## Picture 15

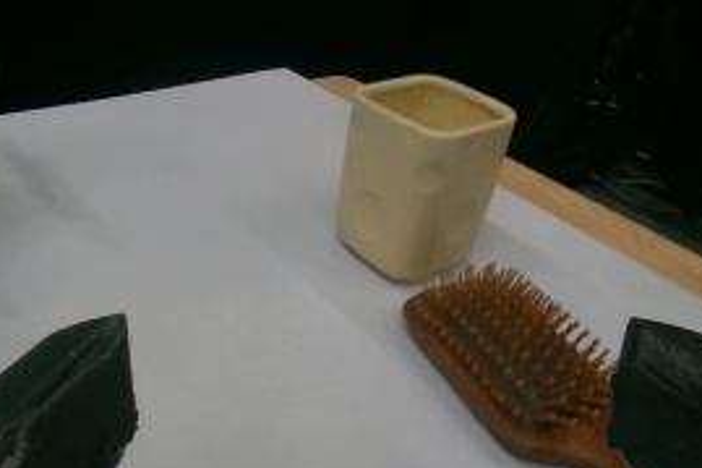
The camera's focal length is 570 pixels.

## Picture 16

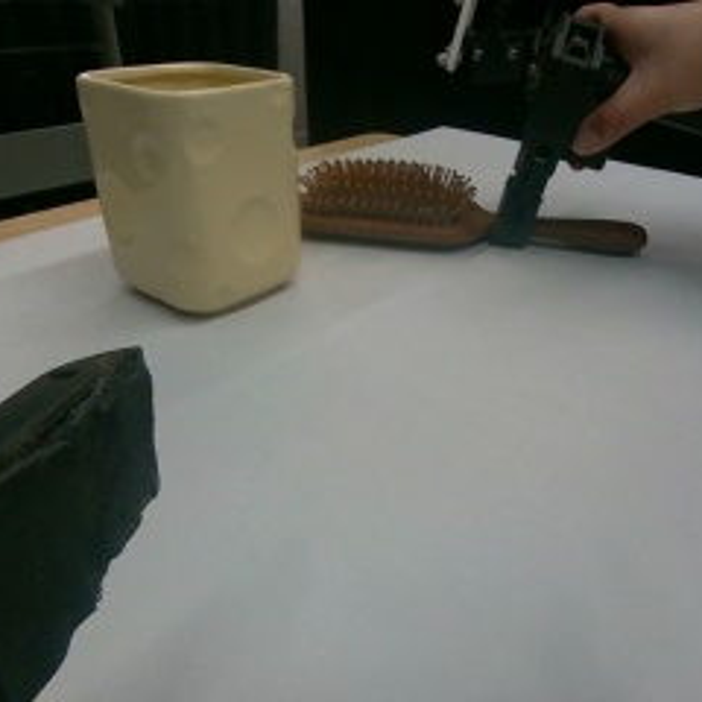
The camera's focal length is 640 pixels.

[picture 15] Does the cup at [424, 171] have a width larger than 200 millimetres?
no
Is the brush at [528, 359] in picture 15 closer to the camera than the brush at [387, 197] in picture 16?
yes
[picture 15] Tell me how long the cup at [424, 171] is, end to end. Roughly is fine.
about 136 millimetres
